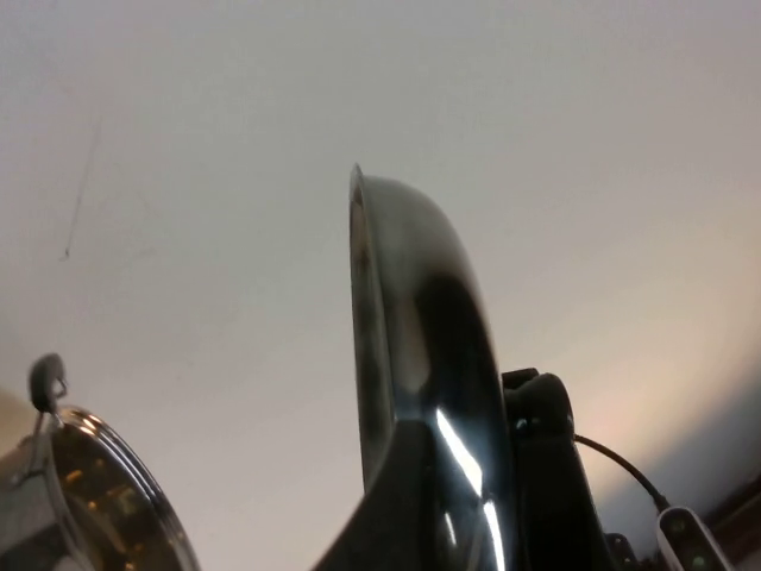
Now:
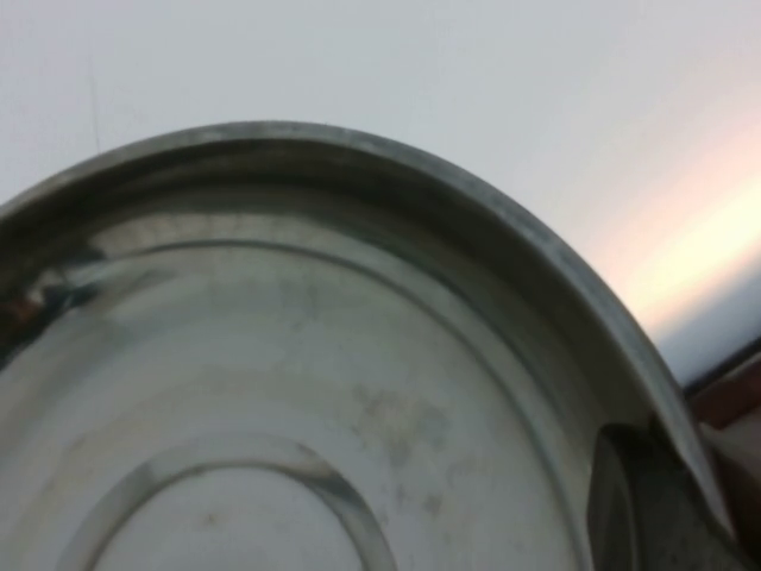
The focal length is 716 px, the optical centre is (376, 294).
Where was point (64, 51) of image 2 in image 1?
[109, 79]
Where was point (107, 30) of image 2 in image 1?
[146, 71]
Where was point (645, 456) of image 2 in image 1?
on the gripper
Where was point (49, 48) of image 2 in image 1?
[98, 73]
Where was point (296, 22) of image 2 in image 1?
[282, 102]
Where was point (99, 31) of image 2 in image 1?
[139, 70]
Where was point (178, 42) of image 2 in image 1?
[194, 94]
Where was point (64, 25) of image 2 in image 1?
[116, 59]
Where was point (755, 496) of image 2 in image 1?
on the gripper
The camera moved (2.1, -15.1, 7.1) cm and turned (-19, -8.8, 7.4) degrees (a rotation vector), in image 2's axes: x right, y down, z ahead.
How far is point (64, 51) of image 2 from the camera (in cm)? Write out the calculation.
In image 1: (109, 79)
Lens distortion: small
Without the rotation = (109, 79) rotated by (19, 8.8, -7.4) degrees = (152, -163)
Shift in y = -163 - 51 = -214 px
Pixels from centre = -163 - 294 = -457 px
Depth = (focal length × move down - pixels from centre × move ahead) / shift = (716 × (-15.1) - (-457) × 7.1) / (-214) = (-10811.6 - (-3244.7)) / (-214) = -7566.9 / (-214) = 35.4 cm
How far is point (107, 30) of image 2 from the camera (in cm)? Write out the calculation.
In image 1: (146, 71)
Lens distortion: small
Without the rotation = (146, 71) rotated by (19, 8.8, -7.4) degrees = (189, -182)
Shift in y = -182 - 30 = -212 px
Pixels from centre = -182 - 294 = -476 px
Depth = (focal length × move down - pixels from centre × move ahead) / shift = (716 × (-15.1) - (-476) × 7.1) / (-212) = (-10811.6 - (-3379.6)) / (-212) = -7432 / (-212) = 35.1 cm
